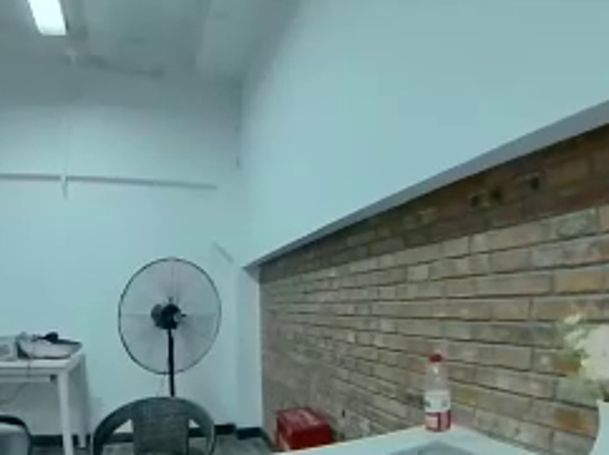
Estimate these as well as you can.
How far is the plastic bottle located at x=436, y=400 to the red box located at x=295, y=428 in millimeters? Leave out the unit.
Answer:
972
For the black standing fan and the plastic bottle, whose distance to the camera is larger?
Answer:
black standing fan
